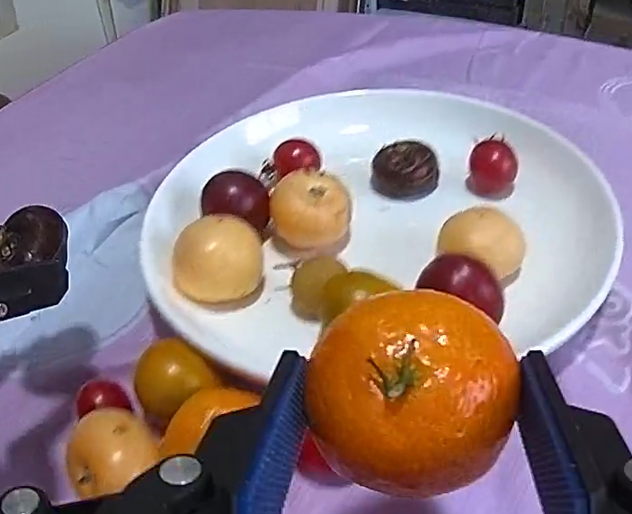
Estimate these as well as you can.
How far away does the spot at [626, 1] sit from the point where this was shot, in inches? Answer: Roughly 42.9 inches.
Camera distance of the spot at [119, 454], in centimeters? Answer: Roughly 18.7 centimeters.
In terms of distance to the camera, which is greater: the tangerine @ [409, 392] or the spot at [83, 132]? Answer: The spot at [83, 132].
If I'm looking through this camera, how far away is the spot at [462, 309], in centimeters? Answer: Roughly 10.9 centimeters.
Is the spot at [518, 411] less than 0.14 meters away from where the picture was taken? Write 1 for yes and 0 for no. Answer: 1
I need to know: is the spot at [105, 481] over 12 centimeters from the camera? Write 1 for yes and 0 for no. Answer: 1
